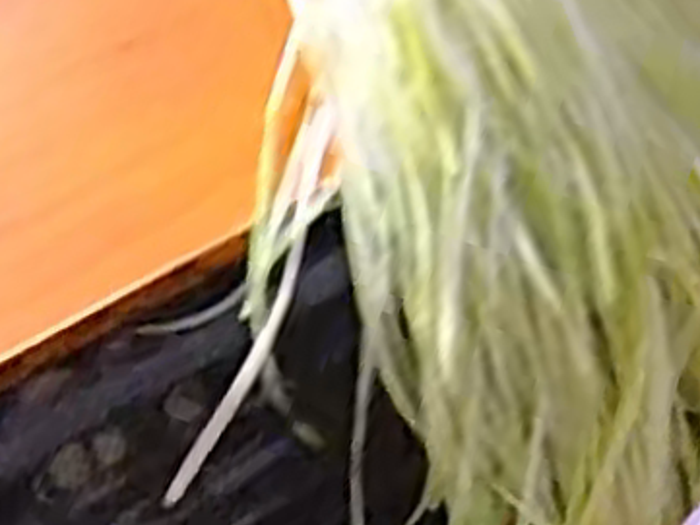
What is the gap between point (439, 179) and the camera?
1.891 ft

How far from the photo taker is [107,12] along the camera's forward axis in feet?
2.305

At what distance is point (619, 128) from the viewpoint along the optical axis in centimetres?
57.5

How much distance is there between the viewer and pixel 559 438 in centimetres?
59.8

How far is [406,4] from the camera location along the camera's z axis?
60.8 cm

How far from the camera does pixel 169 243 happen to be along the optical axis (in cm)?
62.5

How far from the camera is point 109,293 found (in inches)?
24.19

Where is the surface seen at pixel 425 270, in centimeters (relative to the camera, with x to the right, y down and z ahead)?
(3.3, 0.3, 58.3)

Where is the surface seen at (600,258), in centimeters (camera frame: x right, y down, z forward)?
(10.7, -0.1, 57.6)

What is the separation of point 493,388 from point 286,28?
196mm

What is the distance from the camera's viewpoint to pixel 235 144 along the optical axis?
635 millimetres

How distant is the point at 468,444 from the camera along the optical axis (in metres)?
0.600

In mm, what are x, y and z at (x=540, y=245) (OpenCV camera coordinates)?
(81, -7, 576)
